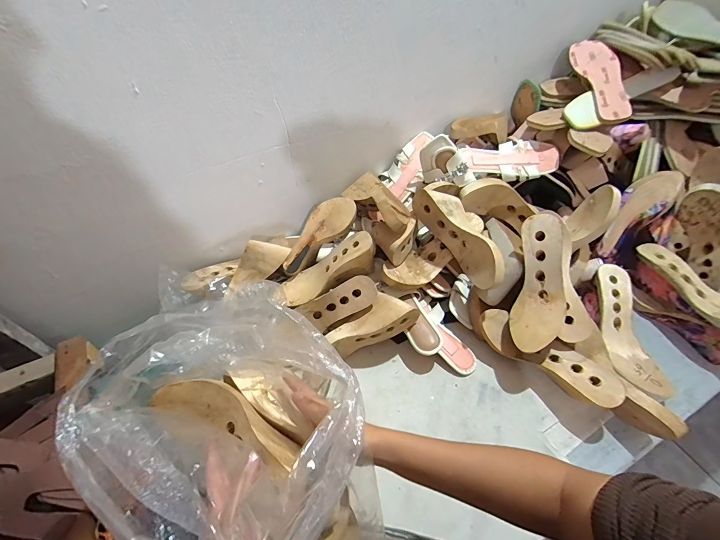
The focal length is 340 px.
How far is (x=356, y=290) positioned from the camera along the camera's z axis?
602 millimetres

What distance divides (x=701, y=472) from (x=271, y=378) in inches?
58.38

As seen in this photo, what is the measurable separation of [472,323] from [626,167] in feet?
1.768

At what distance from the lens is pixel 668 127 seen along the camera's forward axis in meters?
0.738

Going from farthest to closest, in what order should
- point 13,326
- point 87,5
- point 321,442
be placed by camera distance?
point 13,326
point 87,5
point 321,442

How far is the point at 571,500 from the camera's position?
30.9 centimetres

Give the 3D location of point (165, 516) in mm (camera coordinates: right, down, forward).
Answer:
(-163, 206, 280)

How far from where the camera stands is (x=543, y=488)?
1.061 feet

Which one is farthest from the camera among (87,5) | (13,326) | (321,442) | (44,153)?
(13,326)

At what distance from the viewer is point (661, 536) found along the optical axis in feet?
0.744

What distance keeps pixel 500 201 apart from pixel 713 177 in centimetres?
46.2

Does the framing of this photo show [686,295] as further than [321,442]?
Yes

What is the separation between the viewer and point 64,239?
56.8 cm

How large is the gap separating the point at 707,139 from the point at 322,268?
91.9cm

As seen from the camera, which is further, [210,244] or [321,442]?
[210,244]

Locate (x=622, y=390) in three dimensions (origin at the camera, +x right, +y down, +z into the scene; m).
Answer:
(0.399, 0.183, 0.510)

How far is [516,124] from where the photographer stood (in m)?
0.863

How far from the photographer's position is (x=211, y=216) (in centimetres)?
67.7

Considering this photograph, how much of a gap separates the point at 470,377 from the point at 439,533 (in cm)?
24.2

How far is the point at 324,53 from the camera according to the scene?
22.36 inches

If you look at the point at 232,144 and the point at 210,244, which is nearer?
the point at 232,144

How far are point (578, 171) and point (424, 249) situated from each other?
1.224 ft

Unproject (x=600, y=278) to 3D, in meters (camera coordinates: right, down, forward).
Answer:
(0.458, 0.017, 0.638)
